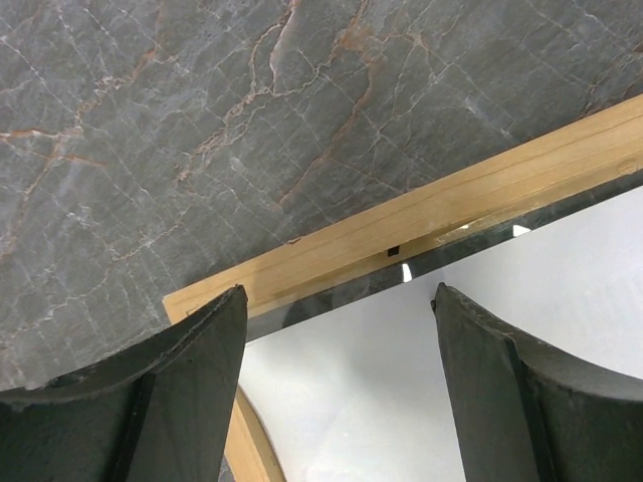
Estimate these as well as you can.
Question: Which sits in front relative to the camera, the surface at (501, 84) or the surface at (115, 285)?
Answer: the surface at (501, 84)

Question: Checking: how far is the surface at (511, 63) from my camera right now?
Answer: 14.2 centimeters

Question: So how far away from us is the surface at (245, 37) in this picture?
Answer: 17.1 centimeters

Question: i need the depth for the surface at (167, 336)
Answer: 10.1 centimeters

Question: The surface at (115, 285) and the surface at (511, 63): distance?
Answer: 18.7 centimeters

Question: Less than 20 centimeters between the lens and the surface at (617, 319)? True or false?
Answer: true

Question: Give me the depth of the surface at (343, 24).
Answer: 15.9 centimeters

Question: Tell me how far it is between the surface at (501, 84) and the surface at (245, 37).
Answer: 9.8 centimeters

